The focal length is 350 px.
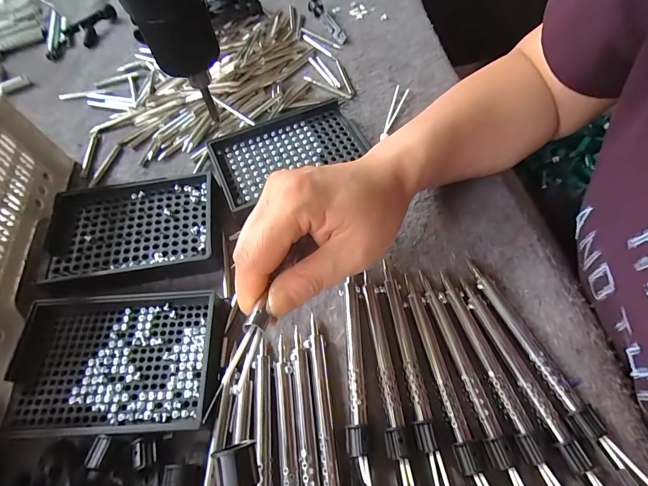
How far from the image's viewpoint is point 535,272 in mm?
277

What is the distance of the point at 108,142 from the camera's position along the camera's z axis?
363 millimetres

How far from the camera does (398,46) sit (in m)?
0.433

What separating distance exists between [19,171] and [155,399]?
0.228 meters

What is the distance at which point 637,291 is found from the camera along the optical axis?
22.1 centimetres

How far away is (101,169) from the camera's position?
1.122 feet

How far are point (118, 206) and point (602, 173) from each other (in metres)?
0.389

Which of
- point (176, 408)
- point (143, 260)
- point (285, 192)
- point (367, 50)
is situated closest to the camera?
point (285, 192)

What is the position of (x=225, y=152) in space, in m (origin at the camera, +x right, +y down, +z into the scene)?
(-0.094, -0.087, 0.334)

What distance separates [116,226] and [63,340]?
0.314ft

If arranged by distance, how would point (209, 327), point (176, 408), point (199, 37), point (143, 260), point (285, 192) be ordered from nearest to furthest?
point (199, 37)
point (285, 192)
point (176, 408)
point (209, 327)
point (143, 260)

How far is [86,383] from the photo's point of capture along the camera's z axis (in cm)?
23.7

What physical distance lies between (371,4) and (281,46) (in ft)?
0.516

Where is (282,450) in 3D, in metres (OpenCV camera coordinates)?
(-0.025, 0.126, 0.216)

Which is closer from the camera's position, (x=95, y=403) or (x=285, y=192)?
(x=285, y=192)

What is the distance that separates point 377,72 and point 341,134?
122mm

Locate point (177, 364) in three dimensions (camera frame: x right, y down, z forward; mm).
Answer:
(-101, 83, 241)

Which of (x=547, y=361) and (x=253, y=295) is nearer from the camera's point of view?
(x=253, y=295)

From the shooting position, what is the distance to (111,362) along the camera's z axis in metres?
0.243

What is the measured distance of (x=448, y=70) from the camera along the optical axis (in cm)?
40.8

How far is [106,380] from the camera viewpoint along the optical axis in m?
0.238

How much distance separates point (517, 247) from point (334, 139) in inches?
7.35

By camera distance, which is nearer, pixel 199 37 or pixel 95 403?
pixel 199 37
